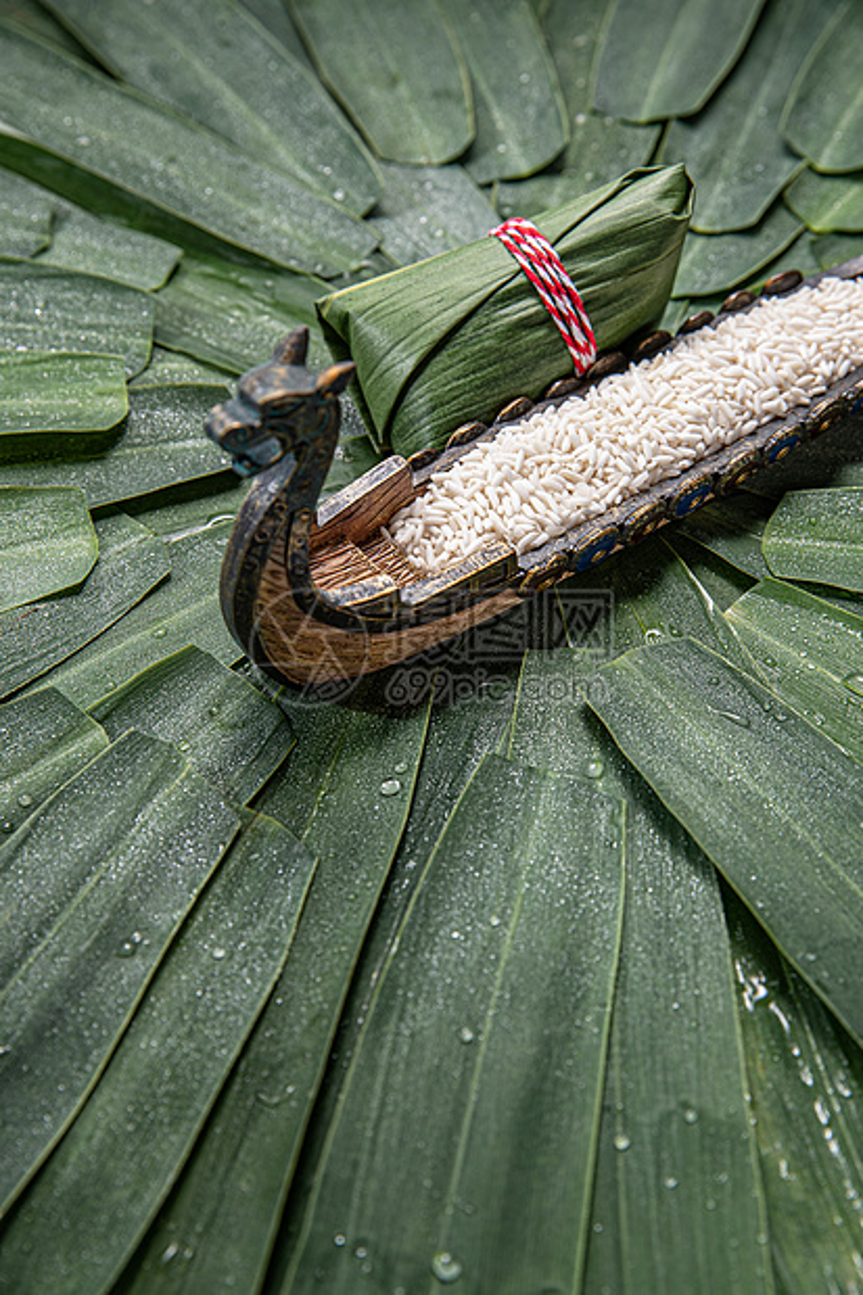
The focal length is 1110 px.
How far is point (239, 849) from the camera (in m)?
0.215
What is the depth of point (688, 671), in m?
0.236
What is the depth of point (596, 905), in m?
0.208
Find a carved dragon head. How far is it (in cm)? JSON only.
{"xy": [278, 408], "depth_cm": 19.7}
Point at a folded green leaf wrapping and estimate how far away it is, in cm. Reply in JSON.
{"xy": [498, 312], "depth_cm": 26.5}
